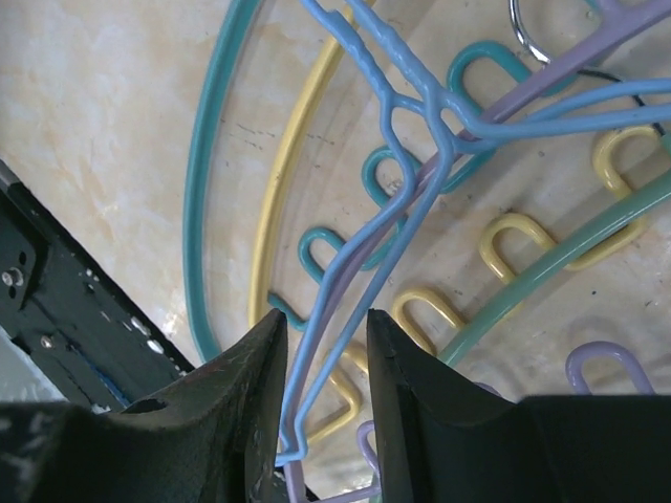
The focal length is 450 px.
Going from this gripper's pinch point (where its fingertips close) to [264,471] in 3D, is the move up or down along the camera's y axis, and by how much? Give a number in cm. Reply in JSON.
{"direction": "down", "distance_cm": 2.8}

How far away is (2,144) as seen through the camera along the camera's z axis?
29.1cm

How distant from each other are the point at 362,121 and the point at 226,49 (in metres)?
0.062

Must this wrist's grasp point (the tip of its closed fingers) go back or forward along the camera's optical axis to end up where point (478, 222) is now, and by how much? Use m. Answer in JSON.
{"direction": "forward", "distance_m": 0.022}

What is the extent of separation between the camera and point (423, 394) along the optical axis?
0.257ft

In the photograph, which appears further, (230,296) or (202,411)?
(230,296)

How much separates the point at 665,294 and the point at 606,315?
0.019m

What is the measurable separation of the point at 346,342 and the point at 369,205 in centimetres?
6.0

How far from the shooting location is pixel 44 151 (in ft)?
0.899

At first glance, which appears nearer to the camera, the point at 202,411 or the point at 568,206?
the point at 202,411

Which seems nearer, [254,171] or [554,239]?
[554,239]

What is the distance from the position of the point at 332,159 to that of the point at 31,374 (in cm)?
31.1

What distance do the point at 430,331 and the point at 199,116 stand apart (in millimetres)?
135

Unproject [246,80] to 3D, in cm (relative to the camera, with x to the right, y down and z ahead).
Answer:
(-3.8, -7.4, 19.7)

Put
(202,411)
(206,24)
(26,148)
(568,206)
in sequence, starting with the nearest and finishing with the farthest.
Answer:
(202,411) → (568,206) → (206,24) → (26,148)

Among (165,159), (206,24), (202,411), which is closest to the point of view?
(202,411)

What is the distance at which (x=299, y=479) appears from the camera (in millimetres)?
226

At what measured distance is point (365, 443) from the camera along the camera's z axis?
8.03 inches

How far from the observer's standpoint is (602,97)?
12.5 centimetres

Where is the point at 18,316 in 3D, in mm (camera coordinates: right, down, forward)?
(-230, 47, 328)

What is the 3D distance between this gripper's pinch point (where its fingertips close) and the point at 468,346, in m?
0.061

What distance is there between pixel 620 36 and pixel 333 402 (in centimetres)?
18.7

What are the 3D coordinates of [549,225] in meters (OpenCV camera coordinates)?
(0.076, -0.009, 0.159)

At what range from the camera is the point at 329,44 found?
159 mm

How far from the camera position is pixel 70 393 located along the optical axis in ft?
1.075

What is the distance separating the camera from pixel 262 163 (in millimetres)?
207

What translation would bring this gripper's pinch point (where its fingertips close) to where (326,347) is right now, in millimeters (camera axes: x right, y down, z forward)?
(-2, 25, 71)
